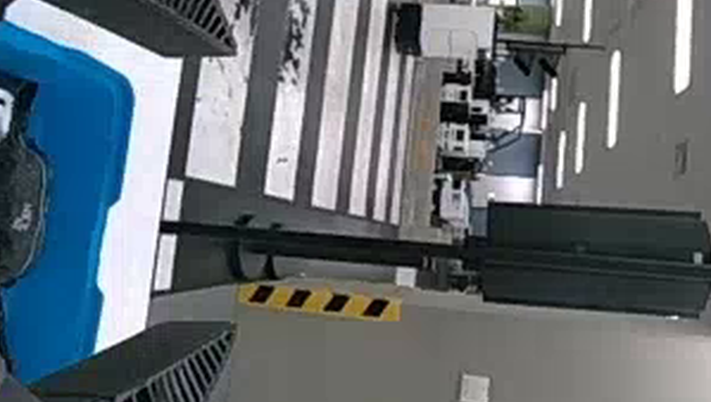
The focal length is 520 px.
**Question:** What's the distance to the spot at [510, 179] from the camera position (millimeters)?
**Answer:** ~10689 millimeters

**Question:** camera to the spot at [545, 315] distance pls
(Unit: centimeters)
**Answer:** ~230.7 centimeters

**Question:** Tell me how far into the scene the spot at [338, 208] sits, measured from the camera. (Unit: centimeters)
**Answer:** ~415.9 centimeters

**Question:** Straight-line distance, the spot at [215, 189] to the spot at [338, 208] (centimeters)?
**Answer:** ~188.7 centimeters

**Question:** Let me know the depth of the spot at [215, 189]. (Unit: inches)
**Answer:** ~92.0 inches

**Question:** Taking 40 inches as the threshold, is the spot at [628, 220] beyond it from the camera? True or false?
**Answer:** true

